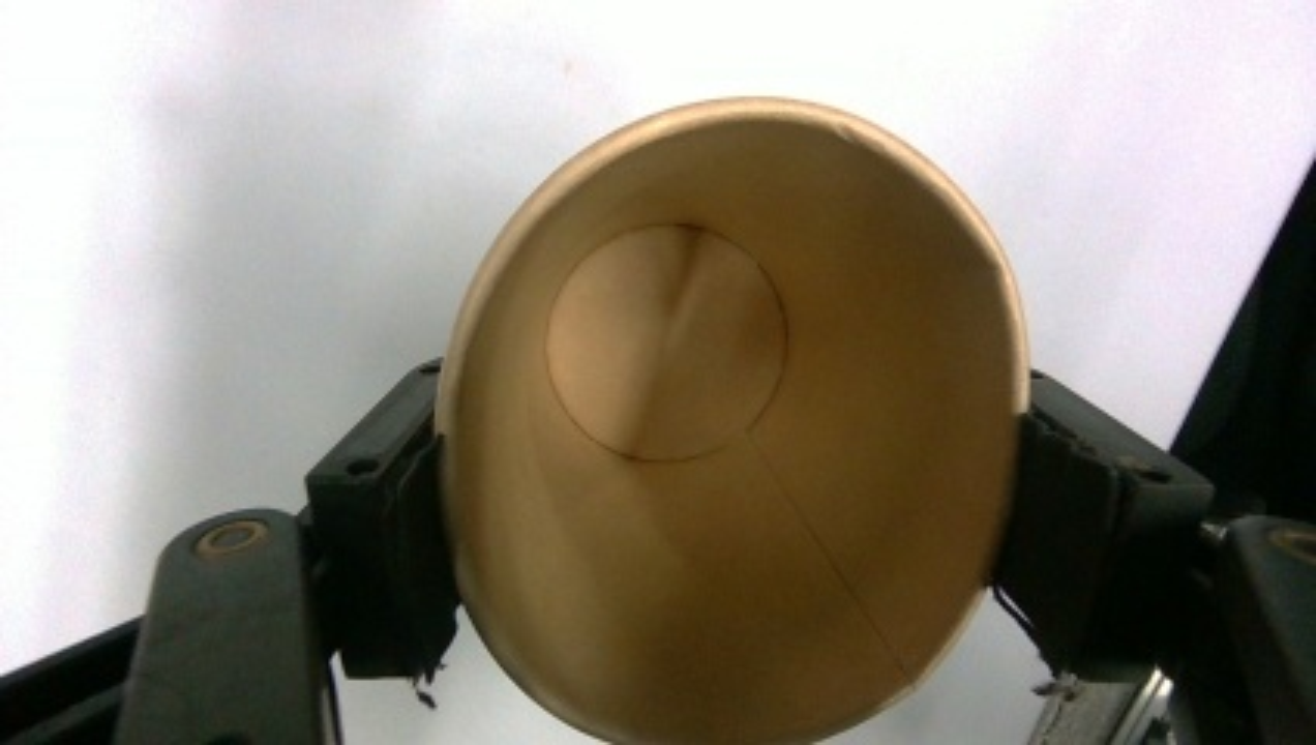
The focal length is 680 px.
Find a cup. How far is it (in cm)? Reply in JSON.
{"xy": [730, 420], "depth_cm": 15.4}
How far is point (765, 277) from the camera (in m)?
0.139
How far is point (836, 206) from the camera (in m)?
0.088
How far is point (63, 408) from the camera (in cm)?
17.9
